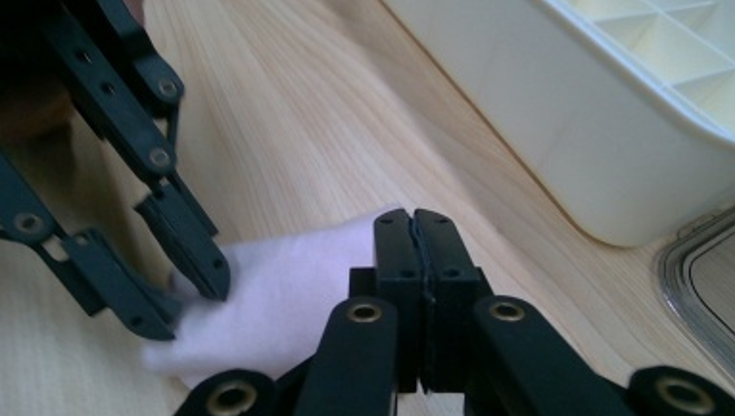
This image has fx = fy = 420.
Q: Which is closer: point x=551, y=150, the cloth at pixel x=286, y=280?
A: the cloth at pixel x=286, y=280
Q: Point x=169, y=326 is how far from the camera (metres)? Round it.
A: 0.13 m
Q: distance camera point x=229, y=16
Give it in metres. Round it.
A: 0.27 m
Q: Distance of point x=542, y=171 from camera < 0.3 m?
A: yes
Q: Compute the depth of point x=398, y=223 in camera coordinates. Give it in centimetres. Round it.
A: 9 cm
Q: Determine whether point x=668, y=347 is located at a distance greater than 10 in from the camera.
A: no
